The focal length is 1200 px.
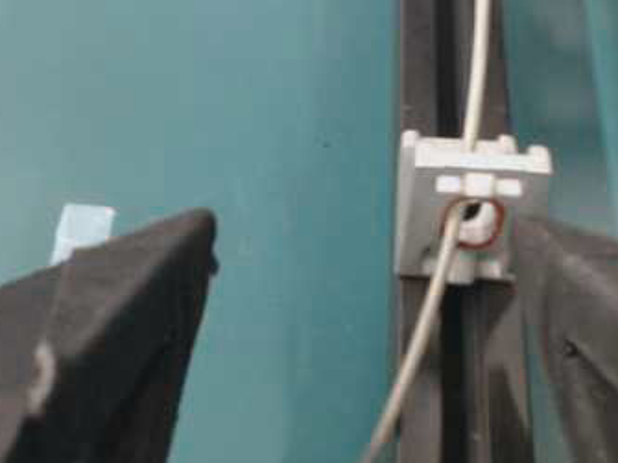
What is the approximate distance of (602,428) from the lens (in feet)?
0.42

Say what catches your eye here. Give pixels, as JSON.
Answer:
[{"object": "wire", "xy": [436, 292]}]

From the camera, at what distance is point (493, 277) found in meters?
0.19

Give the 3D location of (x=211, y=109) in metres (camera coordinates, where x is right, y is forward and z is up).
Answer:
(-0.021, 0.258, 0.026)

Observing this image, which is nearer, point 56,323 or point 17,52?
point 56,323

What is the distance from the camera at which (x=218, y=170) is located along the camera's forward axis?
0.25 metres

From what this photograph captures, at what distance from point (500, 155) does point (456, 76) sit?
2.07 inches

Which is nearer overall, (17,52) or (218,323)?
(218,323)

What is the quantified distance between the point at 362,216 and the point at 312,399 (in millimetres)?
43

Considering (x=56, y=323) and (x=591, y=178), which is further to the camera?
(x=591, y=178)

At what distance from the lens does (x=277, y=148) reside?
0.828ft

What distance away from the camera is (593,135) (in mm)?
258

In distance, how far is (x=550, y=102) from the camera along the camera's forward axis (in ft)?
0.86

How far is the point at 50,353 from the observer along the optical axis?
3.56 inches

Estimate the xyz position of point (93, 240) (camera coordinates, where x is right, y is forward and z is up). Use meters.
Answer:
(-0.042, 0.236, -0.002)

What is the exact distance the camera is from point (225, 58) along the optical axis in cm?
26.8

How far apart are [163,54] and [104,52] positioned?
13 mm
